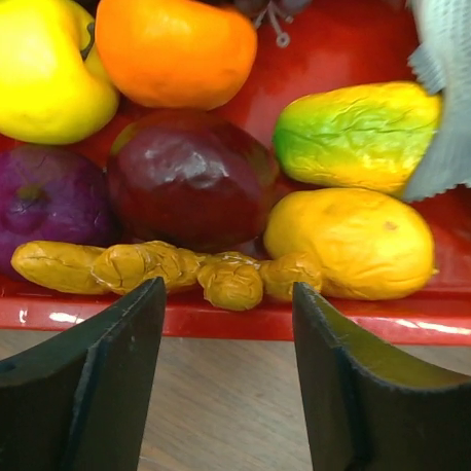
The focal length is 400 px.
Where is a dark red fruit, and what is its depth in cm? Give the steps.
Location: (186, 179)
Edges: (107, 162), (274, 196)
Size in the image = sqrt((274 - 107)**2 + (196 - 162)**2) = 170 px
Actual size ~ 7.9 cm
Distance from the camera = focal length * actual size / size in the image = 400 * 7.9 / 170 = 18.6 cm
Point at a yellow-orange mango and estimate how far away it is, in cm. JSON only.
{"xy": [351, 244], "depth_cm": 18.6}
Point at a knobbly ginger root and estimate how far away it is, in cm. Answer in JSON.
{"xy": [145, 268], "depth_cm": 16.6}
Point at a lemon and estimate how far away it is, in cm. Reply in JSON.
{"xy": [33, 65], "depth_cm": 18.6}
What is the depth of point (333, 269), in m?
0.188
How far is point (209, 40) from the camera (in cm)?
18.3
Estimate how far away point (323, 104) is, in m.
0.210
